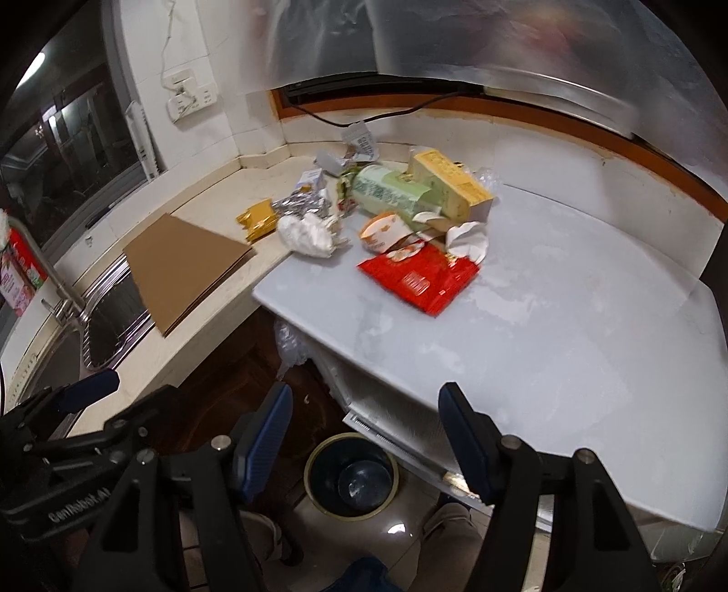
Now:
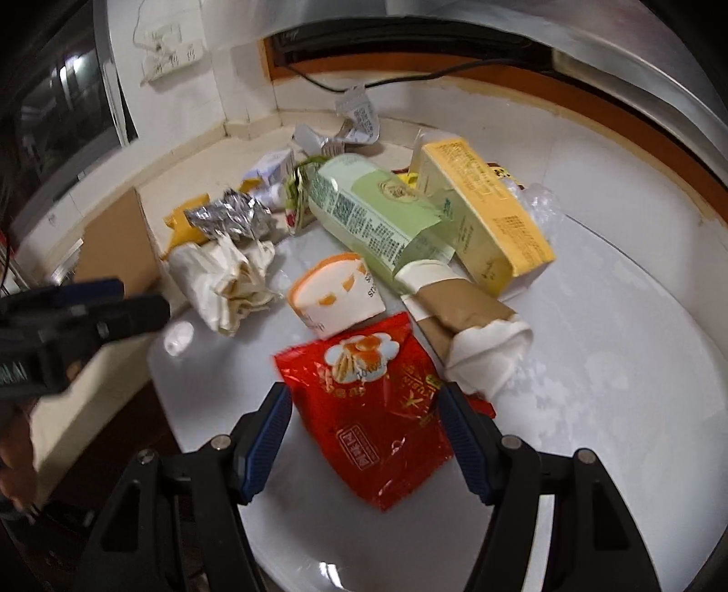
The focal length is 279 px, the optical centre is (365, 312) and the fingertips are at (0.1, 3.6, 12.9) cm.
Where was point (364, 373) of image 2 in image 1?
[409, 254]
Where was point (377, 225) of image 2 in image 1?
[400, 195]
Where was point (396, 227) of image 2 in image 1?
[410, 194]
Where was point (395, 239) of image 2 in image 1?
[411, 199]
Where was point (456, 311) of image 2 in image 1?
[446, 226]
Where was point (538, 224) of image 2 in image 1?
[486, 188]
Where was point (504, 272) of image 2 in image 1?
[466, 207]
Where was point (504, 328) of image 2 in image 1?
[469, 224]
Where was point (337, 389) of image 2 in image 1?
[397, 263]
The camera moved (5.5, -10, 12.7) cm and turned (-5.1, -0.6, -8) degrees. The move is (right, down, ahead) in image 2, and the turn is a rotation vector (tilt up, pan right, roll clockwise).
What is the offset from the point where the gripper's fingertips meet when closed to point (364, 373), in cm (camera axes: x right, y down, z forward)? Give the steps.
In image 1: (409, 254)
Lens distortion: small
With the camera's turn undone = (409, 254) rotated by (5.1, 0.6, 8) degrees = (423, 235)
Disparity in y = 235 - 373 = -138 px
Pixels from centre = 235 - 312 = -77 px
Depth = (focal length × move down - pixels from centre × move ahead) / disparity = (279 × (-10) - (-77) × 12.7) / (-138) = (-2790 - (-977.9)) / (-138) = -1812.1 / (-138) = 13.1 cm
Right of the camera = (x - centre x) × depth / focal length = (364 - 365) × 13.1 / 279 = 0.0 cm
Down from the camera = (y - centre y) × depth / focal length = (373 - 312) × 13.1 / 279 = 2.9 cm
Offset = (right, down, depth) - fingertips = (0.0, 2.9, 13.1) - (0.1, 3.6, 12.9) = (-0.1, -0.7, 0.2) cm
Would closing now pinch that exact spot? yes
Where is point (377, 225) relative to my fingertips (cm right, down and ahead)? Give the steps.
In image 1: (400, 195)
Lens distortion: too large to triangulate
Depth ≈ 15.3 cm
Right of the camera ≈ 0.7 cm
Down from the camera ≈ -5.0 cm
Offset = (right, down, depth) - fingertips = (0.7, -5.0, 15.3) - (0.1, 3.6, 12.9) = (0.6, -8.6, 2.4) cm
Would closing now pinch that exact spot? no
